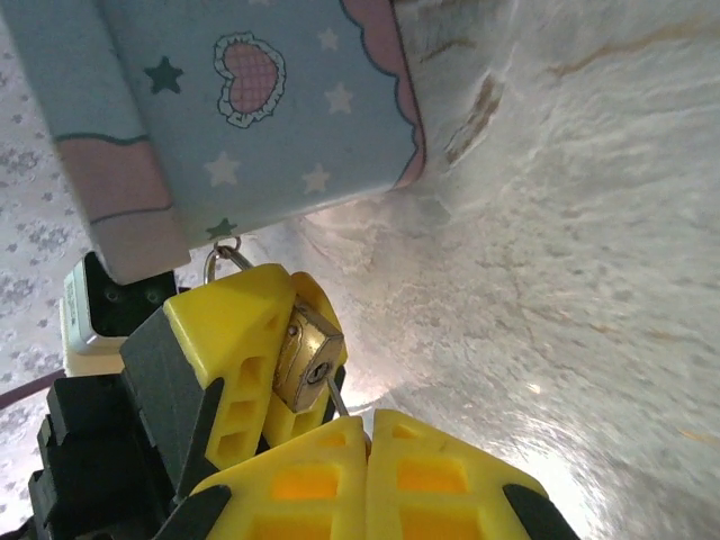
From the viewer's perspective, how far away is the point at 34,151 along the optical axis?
61.8cm

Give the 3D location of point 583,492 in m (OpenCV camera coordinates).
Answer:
(0.049, 0.050, 0.097)

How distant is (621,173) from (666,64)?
15 millimetres

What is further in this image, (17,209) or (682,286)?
(17,209)

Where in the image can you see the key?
[339, 402]

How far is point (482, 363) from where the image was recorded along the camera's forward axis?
0.385ft

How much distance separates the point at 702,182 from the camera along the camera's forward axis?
0.182 ft

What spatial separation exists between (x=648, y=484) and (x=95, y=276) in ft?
0.613

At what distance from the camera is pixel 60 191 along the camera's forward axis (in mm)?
630

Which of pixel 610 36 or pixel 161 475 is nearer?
pixel 610 36

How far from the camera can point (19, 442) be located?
613 mm

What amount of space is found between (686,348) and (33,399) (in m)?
0.777

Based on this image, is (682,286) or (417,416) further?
(417,416)

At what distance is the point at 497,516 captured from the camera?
0.056 metres

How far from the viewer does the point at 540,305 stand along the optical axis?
0.294 feet

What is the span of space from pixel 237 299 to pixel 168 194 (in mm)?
40

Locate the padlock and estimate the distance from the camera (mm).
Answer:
(306, 354), 115 mm

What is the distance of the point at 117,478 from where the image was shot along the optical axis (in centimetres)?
12.5

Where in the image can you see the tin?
(248, 101)

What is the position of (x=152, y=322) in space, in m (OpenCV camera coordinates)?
(-0.058, 0.015, 0.121)
